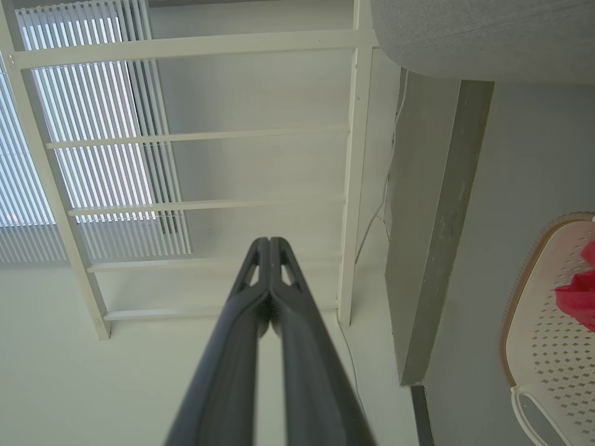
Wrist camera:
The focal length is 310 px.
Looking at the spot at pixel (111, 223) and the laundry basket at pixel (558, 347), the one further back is the spot at pixel (111, 223).
